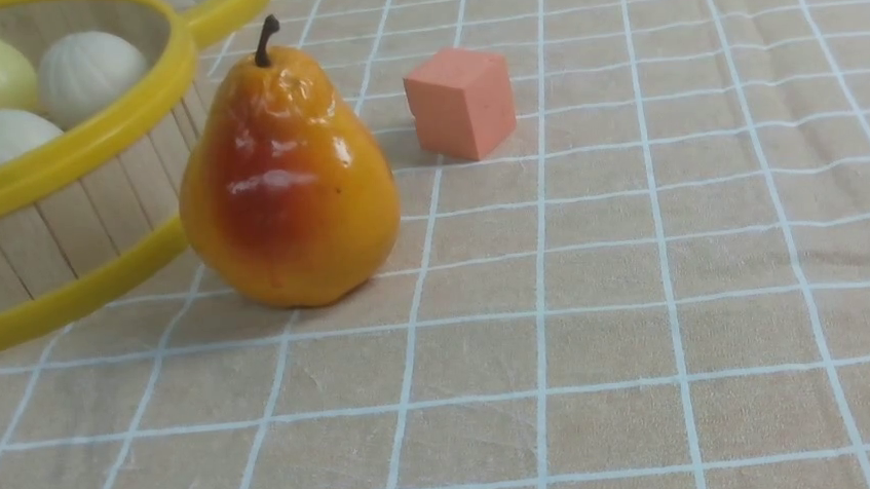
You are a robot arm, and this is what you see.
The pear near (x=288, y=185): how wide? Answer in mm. about 81 millimetres
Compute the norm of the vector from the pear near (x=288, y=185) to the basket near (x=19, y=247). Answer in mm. about 116 millimetres
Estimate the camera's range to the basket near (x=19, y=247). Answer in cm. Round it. about 36 centimetres
